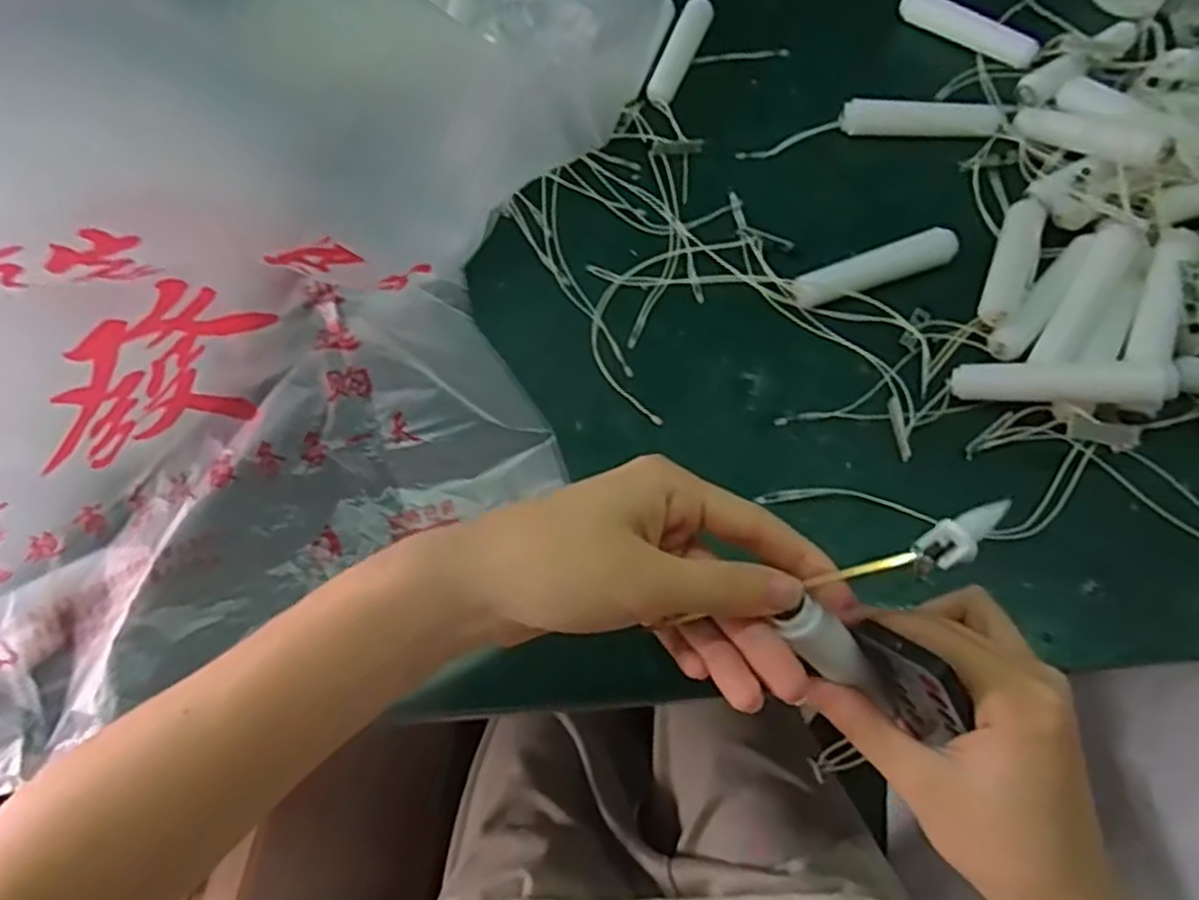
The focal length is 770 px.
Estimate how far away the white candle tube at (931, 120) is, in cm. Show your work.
Edges: (840, 116), (1005, 119)
Real size ~ 9.9 cm
Size in the image = sqrt((1005 - 840)**2 + (119 - 116)**2) = 165 px
Depth = focal length * real size / size in the image = 770 * 9.9 / 165 = 46.2 cm
